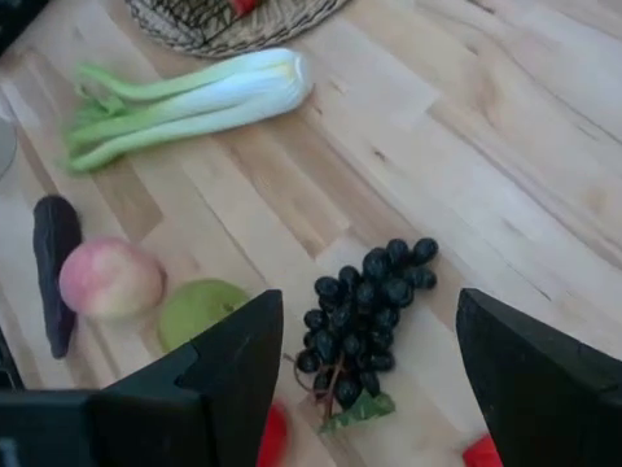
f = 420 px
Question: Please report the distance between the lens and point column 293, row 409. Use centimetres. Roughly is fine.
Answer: Maybe 34 centimetres.

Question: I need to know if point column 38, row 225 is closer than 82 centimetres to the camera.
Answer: yes

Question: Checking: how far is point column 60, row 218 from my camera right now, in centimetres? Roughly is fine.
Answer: The camera is 45 centimetres from point column 60, row 218.

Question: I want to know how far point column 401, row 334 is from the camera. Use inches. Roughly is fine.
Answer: 12 inches or so.

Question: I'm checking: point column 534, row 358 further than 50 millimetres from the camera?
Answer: yes

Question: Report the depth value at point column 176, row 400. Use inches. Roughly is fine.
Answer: 2 inches, roughly.

